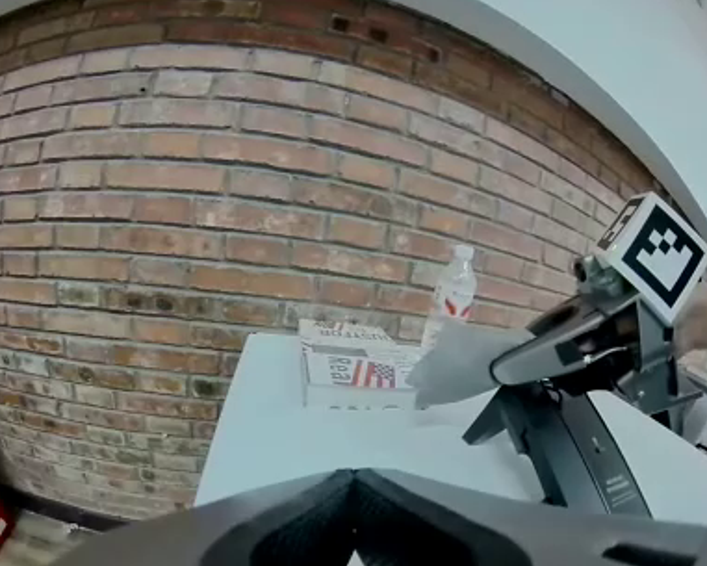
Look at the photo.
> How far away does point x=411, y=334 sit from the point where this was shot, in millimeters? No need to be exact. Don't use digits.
Six hundred seven millimetres.
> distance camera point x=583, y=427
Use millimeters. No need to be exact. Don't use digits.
Two hundred three millimetres.
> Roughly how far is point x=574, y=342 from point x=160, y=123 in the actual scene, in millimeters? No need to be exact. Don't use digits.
Six hundred sixty-seven millimetres.
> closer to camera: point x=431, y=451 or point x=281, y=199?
Point x=431, y=451.
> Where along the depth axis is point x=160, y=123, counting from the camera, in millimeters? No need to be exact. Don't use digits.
Four hundred thirty-three millimetres.
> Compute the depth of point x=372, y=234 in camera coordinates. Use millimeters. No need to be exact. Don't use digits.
Five hundred fifty-three millimetres.
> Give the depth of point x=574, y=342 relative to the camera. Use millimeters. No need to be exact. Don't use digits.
One hundred seventy-seven millimetres.
